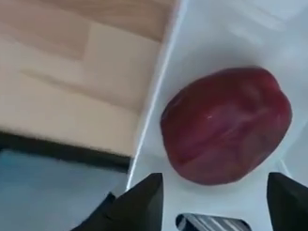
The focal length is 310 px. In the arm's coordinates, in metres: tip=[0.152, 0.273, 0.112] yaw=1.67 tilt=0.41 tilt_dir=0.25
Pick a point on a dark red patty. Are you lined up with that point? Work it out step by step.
Dark red patty: pixel (225, 125)
Going straight down, the gripper lands at: (199, 42)
Offset right in the image ≈ 0.012 m
Offset up in the image ≈ -0.028 m
Image right, in the arm's axes = (cos(yaw), sin(yaw)) = (cos(1.67), sin(1.67)) = (-0.099, 0.995)
Image up, in the arm's axes = (-sin(yaw), cos(yaw)) = (-0.995, -0.099)
Move = offset right * image right + offset up * image up = 0.012 * (-0.099, 0.995) + (-0.028) * (-0.995, -0.099) = (0.027, 0.015) m
Goal = tip + move = (0.152, 0.273) + (0.027, 0.015) = (0.179, 0.288) m
Length of the move = sqrt(0.027^2 + 0.015^2) = 0.031 m
Lined up (within 0.02 m)? 0.031 >= 0.02, so no
